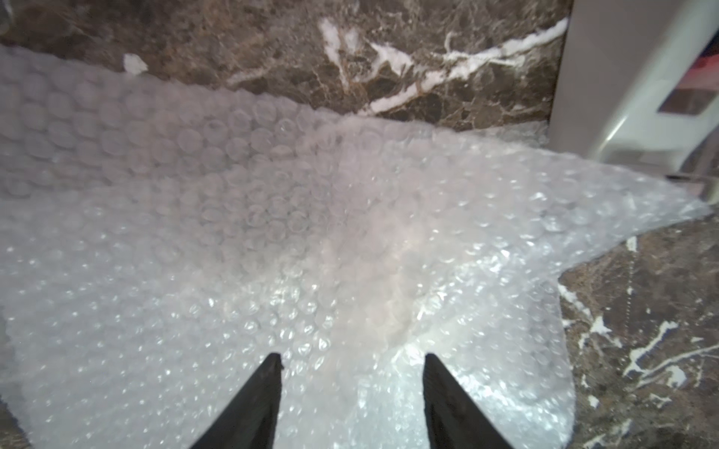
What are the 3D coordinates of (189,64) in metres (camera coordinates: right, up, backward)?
(-0.069, 0.064, -0.107)

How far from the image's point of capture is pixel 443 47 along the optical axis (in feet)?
0.38

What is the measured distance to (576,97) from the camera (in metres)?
0.12

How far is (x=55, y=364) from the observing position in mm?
134

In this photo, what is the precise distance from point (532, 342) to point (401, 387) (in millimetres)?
94

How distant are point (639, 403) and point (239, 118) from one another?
344mm

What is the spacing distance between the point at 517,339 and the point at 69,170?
0.855 ft

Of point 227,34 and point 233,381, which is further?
point 233,381

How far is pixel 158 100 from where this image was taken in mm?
109

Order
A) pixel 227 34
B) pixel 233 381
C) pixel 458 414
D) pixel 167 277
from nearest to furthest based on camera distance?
pixel 458 414
pixel 227 34
pixel 167 277
pixel 233 381

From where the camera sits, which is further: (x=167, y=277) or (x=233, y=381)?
(x=233, y=381)

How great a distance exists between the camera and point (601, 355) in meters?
0.18

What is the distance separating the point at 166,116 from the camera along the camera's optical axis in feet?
0.36

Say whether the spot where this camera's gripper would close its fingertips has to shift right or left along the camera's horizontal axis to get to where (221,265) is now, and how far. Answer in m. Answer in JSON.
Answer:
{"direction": "left", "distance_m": 0.067}

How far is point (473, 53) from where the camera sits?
119 millimetres

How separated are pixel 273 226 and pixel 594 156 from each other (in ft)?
0.50

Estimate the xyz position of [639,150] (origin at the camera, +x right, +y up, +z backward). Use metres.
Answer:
(0.129, 0.031, -0.112)

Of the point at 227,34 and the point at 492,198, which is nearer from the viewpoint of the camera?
the point at 227,34

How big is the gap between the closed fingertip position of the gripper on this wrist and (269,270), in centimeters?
6.5

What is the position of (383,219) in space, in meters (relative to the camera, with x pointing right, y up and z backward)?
(0.017, 0.002, -0.134)

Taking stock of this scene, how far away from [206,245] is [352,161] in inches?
3.27

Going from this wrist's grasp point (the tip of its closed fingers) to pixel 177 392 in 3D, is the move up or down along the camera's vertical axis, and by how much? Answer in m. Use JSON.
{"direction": "down", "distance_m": 0.042}

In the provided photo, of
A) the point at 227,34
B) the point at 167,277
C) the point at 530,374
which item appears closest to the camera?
the point at 227,34

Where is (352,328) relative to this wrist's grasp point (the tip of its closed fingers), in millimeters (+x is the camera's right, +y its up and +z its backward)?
(1, -7, -54)

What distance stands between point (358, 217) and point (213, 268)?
0.258 feet

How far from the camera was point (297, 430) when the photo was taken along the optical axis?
6.48 inches

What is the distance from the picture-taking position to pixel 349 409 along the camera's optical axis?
0.542 ft
